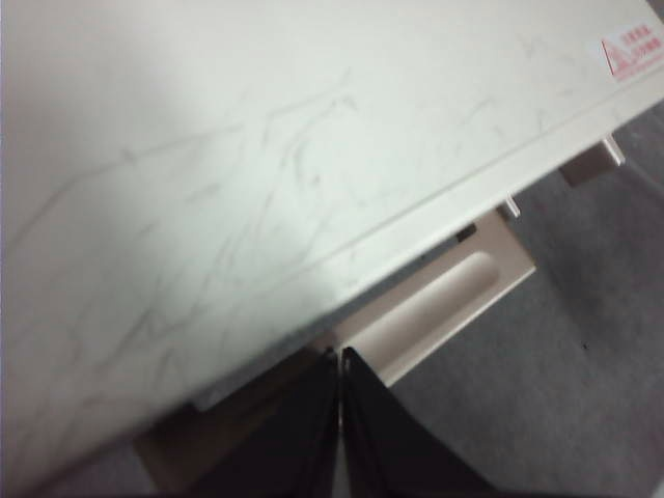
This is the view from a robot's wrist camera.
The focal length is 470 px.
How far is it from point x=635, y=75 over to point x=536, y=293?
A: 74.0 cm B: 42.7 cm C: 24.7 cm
C

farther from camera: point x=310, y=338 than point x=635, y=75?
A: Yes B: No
B

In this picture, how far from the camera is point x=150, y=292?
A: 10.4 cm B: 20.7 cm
A

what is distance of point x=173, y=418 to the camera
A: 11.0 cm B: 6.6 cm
A

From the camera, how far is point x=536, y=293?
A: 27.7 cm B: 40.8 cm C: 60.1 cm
B

